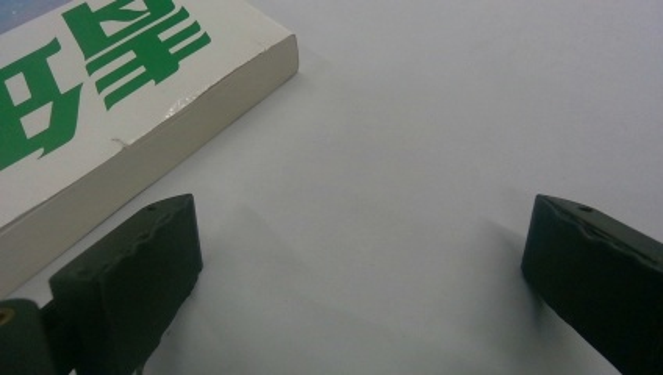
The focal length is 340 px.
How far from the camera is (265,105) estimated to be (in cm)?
12.2

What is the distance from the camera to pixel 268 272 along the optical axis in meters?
0.095

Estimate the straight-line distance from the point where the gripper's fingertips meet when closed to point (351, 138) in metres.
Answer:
0.023

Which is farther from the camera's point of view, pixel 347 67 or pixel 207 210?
pixel 347 67

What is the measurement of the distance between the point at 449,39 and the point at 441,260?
0.093 m

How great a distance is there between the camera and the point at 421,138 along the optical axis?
0.381 ft

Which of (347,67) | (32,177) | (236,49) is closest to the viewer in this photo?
(32,177)

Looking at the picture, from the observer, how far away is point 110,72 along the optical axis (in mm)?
106

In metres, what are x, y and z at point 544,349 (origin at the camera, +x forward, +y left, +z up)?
(0.087, -0.055, -0.042)

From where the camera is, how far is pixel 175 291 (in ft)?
0.239

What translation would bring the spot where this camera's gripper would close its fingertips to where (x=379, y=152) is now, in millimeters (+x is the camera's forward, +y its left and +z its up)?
(1, -7, 18)

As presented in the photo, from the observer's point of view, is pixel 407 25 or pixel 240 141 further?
pixel 407 25

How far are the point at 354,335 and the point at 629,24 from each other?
0.170 meters

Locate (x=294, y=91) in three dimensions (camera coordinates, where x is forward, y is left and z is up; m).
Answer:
(0.125, 0.013, 0.035)

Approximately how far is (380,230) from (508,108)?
6.8 centimetres

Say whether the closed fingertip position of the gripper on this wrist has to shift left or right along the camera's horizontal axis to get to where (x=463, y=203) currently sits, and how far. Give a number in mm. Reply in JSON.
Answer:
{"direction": "right", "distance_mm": 32}

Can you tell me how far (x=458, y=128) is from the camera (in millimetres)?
118

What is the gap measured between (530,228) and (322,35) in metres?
0.106

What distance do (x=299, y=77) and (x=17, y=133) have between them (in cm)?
8.7

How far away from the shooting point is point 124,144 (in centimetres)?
9.2

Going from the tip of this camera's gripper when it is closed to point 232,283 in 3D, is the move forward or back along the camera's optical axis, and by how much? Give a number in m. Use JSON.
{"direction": "back", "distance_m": 0.019}

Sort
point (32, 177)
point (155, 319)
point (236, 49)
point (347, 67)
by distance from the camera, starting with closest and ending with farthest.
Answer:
point (155, 319), point (32, 177), point (236, 49), point (347, 67)

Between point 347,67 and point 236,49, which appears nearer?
point 236,49

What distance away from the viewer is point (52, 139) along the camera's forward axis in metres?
0.093

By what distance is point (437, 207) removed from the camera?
10.5cm

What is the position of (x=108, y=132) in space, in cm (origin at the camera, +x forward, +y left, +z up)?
(9.5, 6.2, 1.5)

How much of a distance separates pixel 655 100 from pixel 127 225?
174 millimetres
